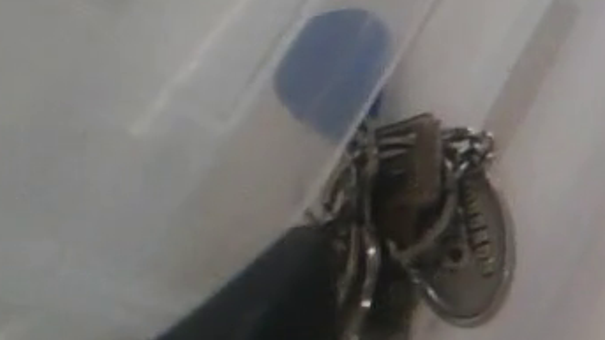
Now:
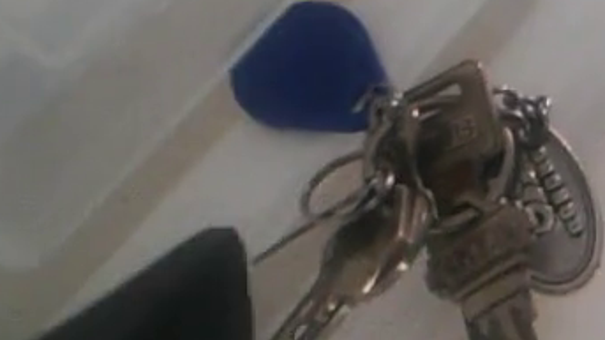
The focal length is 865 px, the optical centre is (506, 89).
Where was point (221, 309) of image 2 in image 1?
on the gripper
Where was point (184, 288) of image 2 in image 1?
on the gripper
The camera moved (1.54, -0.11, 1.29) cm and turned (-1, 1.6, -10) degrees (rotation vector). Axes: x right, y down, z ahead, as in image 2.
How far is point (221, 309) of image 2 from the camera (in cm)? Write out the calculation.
Same point in image 1: it moves with the camera, so can't triangulate
Depth ≈ 10.8 cm
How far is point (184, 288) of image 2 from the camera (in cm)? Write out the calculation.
Same point in image 1: it moves with the camera, so can't triangulate
Depth ≈ 9.9 cm
